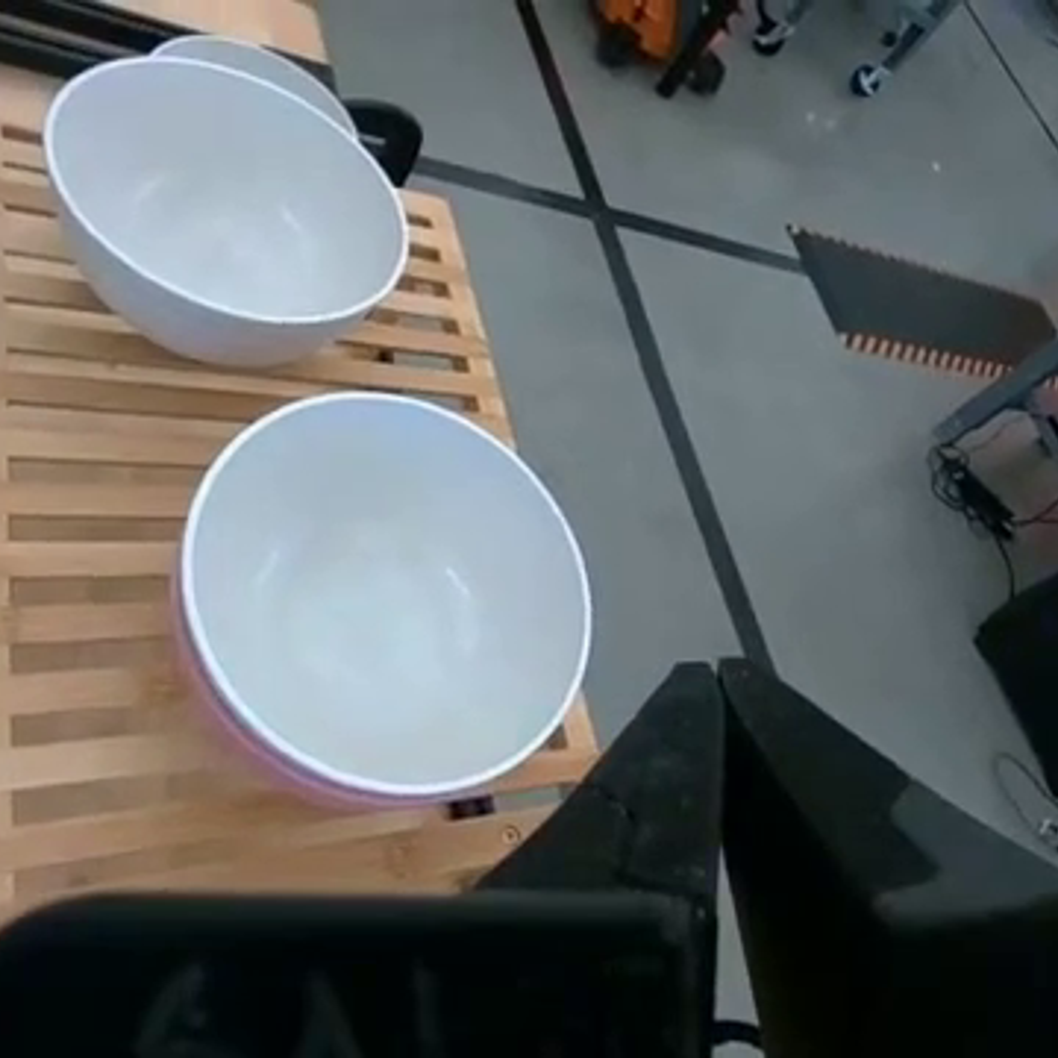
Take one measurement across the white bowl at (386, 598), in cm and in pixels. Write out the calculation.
Actual size ≈ 14.8 cm
Edges: (229, 446), (534, 752)
Apparent size = sqrt((534 - 229)^2 + (752 - 446)^2) = 432 px
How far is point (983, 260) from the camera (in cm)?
368.7
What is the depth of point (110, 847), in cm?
32.6
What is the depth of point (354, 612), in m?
0.374
